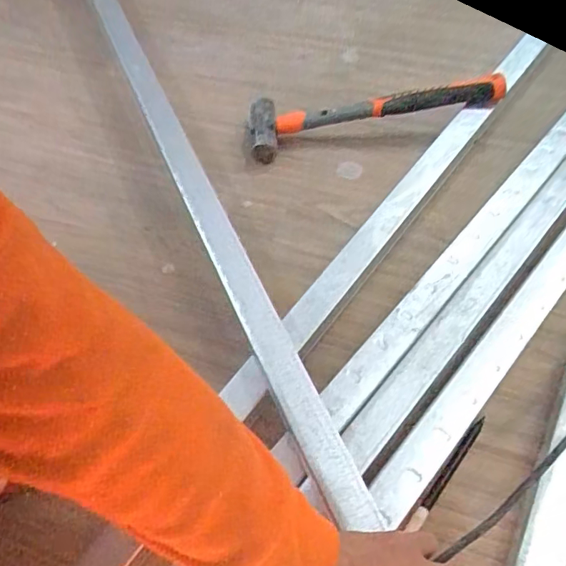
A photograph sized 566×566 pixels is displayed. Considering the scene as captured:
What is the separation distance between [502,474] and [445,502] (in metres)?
0.06

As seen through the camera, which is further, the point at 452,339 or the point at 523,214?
the point at 523,214

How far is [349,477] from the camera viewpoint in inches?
16.51

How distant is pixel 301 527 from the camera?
0.30 metres

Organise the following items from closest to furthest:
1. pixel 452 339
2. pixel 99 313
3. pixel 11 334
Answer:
pixel 11 334 → pixel 99 313 → pixel 452 339

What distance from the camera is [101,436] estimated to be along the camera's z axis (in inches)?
8.87

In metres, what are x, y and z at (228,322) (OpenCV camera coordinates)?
(-0.062, 0.045, 0.587)

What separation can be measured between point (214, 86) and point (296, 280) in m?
0.38

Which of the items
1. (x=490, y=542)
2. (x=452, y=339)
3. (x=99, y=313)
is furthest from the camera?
(x=452, y=339)

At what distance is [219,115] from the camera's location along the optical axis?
810mm

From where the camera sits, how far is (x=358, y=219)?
670 millimetres

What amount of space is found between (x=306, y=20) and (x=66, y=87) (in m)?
0.45

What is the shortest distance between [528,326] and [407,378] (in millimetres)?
140

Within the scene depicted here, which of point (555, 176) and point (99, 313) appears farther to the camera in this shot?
point (555, 176)

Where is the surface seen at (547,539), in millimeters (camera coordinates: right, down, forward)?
(219, 213, 431)

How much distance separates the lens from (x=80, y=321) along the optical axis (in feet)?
0.71

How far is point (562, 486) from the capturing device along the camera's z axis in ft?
1.48

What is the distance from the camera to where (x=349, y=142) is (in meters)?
0.73

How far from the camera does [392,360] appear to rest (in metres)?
0.53

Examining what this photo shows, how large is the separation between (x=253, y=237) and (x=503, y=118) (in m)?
0.42

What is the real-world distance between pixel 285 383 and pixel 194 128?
51.9 cm

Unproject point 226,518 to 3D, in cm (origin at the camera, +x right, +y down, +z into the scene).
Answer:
(-2.8, 11.9, 26.4)

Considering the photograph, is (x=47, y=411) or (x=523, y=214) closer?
(x=47, y=411)
